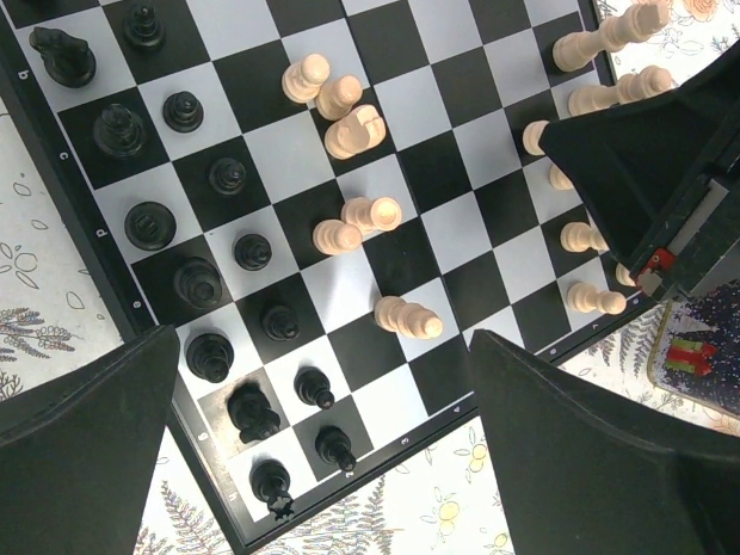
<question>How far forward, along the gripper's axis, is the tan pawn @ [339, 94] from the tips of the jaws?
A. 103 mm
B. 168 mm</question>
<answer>A</answer>
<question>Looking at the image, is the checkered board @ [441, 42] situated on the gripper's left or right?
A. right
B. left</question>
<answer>A</answer>
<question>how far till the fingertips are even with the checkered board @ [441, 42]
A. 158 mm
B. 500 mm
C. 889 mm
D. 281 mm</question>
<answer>A</answer>
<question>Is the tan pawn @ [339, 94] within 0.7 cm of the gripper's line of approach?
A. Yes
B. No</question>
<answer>B</answer>
